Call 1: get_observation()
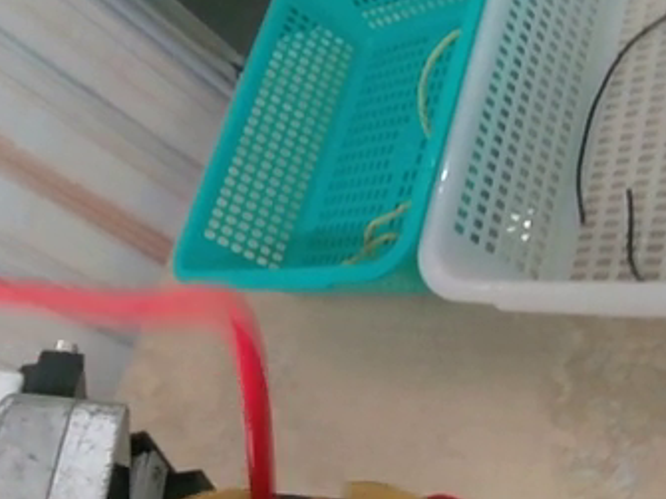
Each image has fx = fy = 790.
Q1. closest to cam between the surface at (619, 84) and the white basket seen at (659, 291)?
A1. white basket seen at (659, 291)

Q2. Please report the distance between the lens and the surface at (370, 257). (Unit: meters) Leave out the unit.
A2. 0.649

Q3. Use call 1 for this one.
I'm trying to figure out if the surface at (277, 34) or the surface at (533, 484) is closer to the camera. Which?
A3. surface at (533, 484)

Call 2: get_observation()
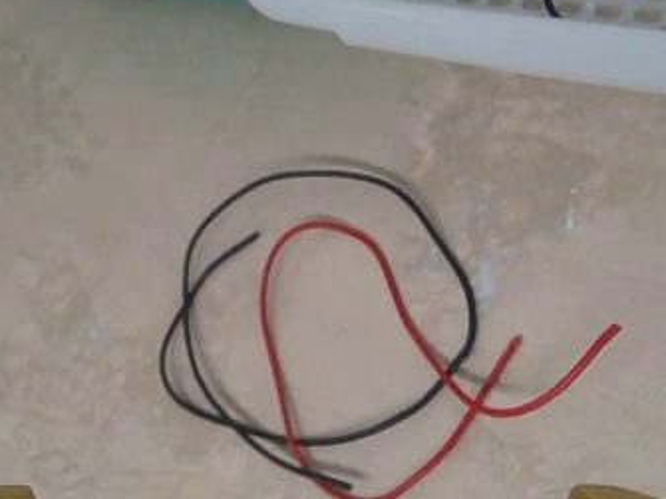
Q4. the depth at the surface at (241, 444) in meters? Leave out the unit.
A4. 0.371

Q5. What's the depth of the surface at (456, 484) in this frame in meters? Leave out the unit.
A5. 0.320

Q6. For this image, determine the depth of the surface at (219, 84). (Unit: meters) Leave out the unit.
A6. 0.423

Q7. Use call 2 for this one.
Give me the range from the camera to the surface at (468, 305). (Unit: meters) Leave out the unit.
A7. 0.332

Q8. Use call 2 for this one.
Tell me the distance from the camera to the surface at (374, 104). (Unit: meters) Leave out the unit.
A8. 0.374

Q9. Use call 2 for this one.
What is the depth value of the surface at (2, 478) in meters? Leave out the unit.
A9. 0.440

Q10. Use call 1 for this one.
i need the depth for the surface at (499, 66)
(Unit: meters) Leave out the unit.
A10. 0.532

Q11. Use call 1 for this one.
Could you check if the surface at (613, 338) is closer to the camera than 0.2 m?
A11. nope

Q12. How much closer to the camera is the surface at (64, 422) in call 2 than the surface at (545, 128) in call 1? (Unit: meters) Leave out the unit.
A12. 0.121

